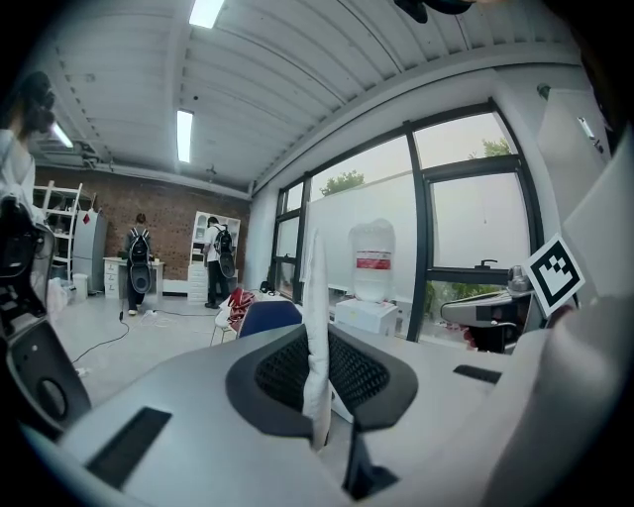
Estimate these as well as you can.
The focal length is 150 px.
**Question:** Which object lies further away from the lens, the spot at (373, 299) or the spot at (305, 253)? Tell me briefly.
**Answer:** Probably the spot at (305, 253).

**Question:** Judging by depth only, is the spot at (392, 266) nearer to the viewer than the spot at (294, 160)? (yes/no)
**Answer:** yes

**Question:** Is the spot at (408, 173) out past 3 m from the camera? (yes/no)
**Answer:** no

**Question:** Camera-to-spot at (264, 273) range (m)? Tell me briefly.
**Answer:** I'd estimate 3.01 m.

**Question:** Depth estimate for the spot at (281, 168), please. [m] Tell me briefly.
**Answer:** 2.63 m.

